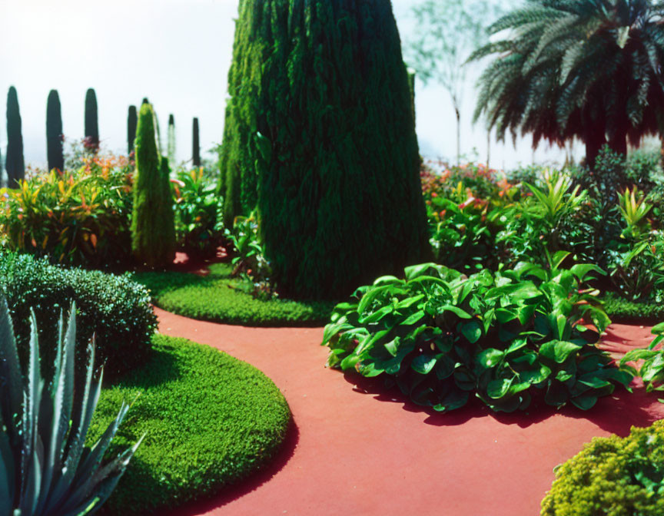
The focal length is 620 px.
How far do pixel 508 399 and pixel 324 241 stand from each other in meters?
3.47

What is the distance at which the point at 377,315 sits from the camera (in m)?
4.60

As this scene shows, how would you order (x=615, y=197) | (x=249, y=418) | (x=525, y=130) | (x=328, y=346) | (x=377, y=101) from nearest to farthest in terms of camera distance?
(x=249, y=418)
(x=328, y=346)
(x=377, y=101)
(x=615, y=197)
(x=525, y=130)

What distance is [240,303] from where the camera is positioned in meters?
6.96

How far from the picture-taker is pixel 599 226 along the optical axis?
24.1ft

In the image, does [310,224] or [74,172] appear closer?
[310,224]

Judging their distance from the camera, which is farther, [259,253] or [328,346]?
[259,253]

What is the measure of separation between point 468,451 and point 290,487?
108 cm

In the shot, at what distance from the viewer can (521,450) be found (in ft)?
11.8

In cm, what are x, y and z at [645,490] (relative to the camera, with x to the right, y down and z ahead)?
(122, 90, 240)

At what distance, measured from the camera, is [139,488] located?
10.6ft

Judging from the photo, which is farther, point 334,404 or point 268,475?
point 334,404

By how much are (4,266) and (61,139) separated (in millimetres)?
12688

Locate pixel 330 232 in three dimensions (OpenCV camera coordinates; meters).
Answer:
(-0.01, -0.29, 7.05)

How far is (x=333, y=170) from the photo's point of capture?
22.9ft

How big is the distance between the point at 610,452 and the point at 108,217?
27.0ft

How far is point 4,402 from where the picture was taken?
3.07 m

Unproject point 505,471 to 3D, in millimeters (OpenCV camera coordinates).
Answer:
(959, 1180, 3426)

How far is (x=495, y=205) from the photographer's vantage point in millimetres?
8602

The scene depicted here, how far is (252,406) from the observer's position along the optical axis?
417cm

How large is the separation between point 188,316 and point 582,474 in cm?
507

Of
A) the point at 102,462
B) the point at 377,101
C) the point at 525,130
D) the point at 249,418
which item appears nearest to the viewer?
the point at 102,462

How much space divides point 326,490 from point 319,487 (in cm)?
6
